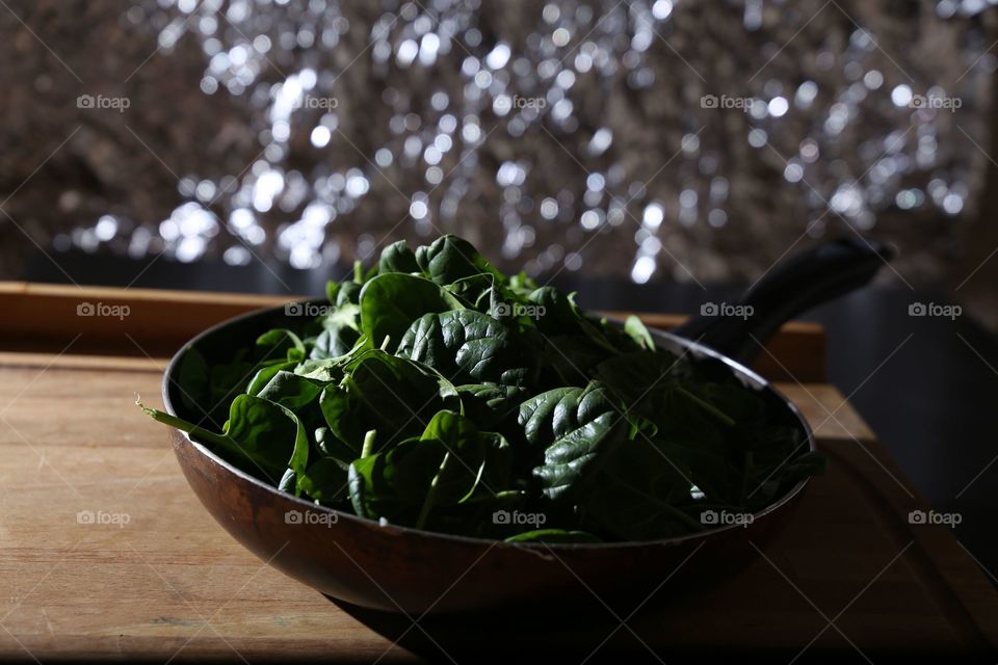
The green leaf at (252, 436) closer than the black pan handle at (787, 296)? yep
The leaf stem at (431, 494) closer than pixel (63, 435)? yep
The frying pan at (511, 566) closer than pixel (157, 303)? yep
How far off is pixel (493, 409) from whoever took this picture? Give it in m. 0.525 m
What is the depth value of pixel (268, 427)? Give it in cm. 52.4 cm
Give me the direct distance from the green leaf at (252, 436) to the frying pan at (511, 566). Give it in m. 0.114 m
